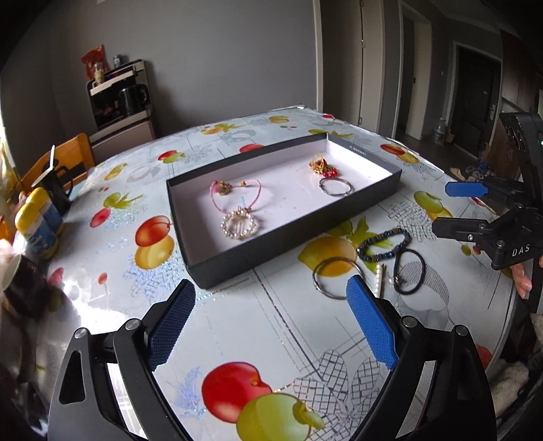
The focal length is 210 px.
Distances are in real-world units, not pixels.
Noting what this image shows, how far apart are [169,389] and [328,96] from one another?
2470 mm

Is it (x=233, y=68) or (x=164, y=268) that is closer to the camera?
(x=164, y=268)

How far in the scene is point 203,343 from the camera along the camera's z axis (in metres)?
0.148

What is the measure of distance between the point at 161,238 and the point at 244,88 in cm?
140.7

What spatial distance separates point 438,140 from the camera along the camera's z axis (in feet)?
7.846

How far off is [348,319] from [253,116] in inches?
25.57

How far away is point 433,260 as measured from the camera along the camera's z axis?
18.5 centimetres

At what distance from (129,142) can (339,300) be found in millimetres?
1144

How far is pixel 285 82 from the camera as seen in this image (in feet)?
4.374

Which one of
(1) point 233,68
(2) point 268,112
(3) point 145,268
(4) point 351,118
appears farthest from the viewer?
(4) point 351,118

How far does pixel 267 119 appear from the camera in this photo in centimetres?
58.0

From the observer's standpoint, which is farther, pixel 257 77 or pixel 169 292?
pixel 257 77

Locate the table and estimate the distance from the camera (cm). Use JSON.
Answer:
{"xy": [305, 339], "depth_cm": 14.7}

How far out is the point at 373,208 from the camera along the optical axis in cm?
25.7

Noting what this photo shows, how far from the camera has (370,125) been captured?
207.7cm

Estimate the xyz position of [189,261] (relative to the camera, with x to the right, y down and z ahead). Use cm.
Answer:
(-8.8, 3.9, 20.7)

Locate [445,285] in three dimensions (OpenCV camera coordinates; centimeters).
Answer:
(18.5, 6.5, 15.9)

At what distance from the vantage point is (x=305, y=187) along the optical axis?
0.957 ft
